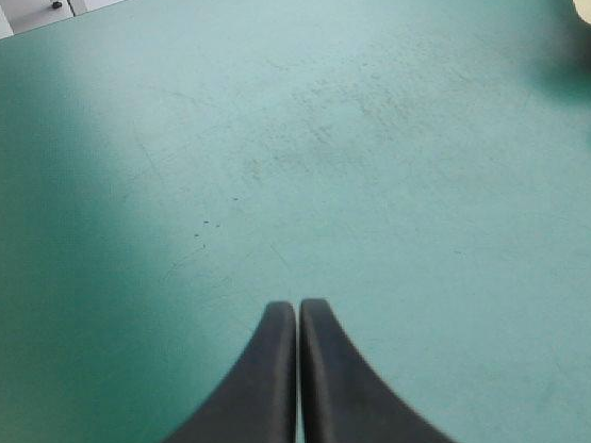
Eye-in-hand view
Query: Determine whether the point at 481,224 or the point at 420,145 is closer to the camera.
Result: point at 481,224
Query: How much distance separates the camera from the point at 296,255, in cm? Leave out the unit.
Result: 36.5
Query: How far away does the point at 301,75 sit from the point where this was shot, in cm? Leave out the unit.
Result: 51.1
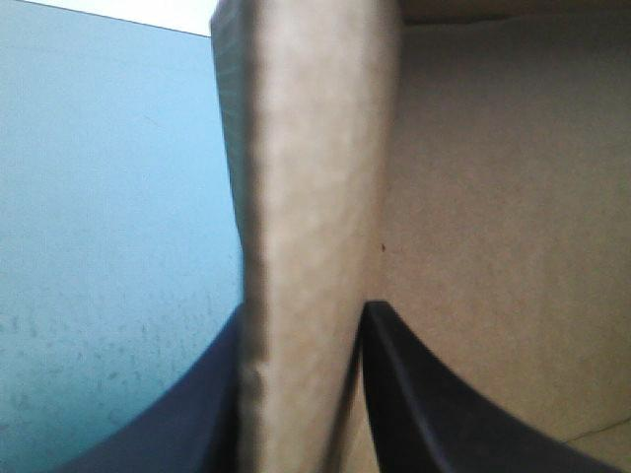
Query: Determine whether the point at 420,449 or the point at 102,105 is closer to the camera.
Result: point at 420,449
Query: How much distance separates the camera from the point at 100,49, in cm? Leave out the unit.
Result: 44.6
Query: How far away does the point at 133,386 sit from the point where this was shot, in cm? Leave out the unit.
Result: 31.8
